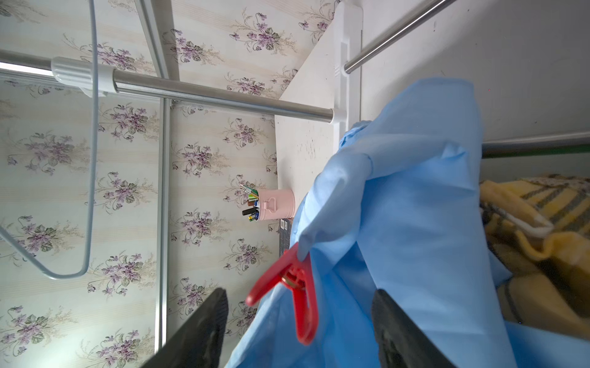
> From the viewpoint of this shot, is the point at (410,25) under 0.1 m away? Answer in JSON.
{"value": false}
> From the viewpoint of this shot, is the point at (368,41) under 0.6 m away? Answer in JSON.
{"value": true}
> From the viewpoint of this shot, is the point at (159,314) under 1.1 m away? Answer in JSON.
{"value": true}
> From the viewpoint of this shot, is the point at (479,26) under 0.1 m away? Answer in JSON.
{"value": false}
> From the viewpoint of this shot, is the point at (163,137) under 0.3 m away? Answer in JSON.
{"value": false}
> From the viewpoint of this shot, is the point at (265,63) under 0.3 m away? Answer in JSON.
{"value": false}
